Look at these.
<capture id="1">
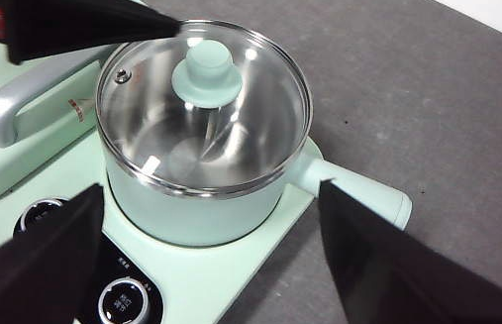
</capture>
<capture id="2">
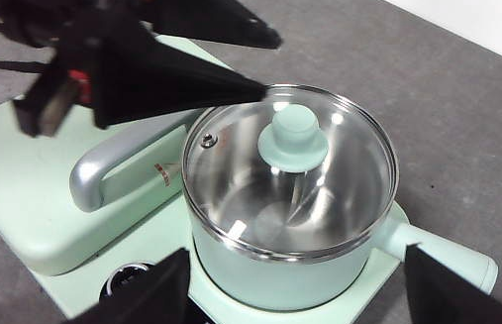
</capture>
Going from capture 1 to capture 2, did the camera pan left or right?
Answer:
left
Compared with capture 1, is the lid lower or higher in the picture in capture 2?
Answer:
lower
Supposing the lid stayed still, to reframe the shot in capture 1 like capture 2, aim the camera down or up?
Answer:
up
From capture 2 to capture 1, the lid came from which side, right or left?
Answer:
right
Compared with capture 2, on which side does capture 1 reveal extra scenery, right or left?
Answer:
right
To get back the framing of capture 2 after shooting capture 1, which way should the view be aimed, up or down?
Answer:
up
